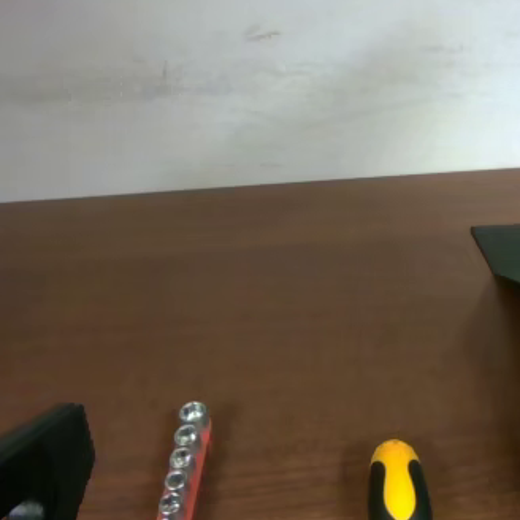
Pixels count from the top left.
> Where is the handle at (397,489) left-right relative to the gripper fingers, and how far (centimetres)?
Right by 2.8 cm
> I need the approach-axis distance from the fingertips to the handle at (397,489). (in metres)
0.091 m
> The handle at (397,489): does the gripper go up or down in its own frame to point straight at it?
Down
